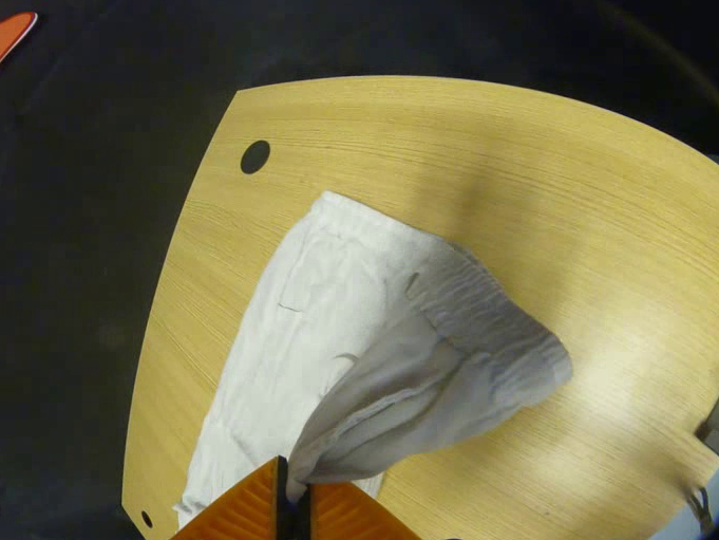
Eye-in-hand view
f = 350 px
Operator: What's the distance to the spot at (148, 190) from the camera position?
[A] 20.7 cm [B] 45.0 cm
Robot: [B]
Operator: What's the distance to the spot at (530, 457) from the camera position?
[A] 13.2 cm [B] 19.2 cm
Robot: [B]
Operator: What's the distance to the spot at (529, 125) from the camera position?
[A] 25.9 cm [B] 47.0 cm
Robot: [A]
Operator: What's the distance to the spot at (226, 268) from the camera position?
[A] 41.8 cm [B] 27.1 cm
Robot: [A]
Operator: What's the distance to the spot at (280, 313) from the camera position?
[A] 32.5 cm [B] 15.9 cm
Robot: [A]
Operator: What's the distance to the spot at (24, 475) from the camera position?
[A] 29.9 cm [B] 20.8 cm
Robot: [A]
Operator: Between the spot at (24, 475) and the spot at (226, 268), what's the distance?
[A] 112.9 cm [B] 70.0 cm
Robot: [B]
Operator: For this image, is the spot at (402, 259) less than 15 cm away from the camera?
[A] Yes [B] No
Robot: [B]
